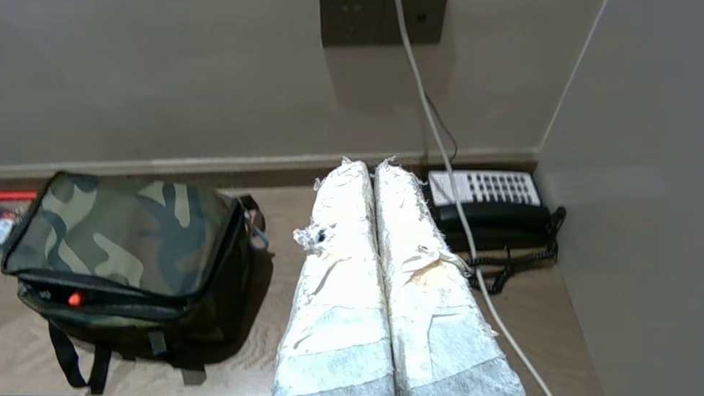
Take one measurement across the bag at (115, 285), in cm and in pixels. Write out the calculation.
Actual span ≈ 34.8 cm
Endpoints: (5, 273), (245, 300)
Span in pixels = √((245 − 5)² + (300 − 273)²) = 242 px
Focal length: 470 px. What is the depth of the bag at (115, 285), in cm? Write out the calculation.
Depth = focal length × actual span ÷ span in pixels = 470 × 34.8 ÷ 242 = 67.6 cm
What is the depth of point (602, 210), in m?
0.692
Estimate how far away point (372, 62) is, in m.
0.740
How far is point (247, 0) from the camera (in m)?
0.656
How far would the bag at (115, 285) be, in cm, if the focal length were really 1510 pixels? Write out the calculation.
Depth = focal length × actual span ÷ span in pixels = 1510 × 34.8 ÷ 242 = 217.1 cm
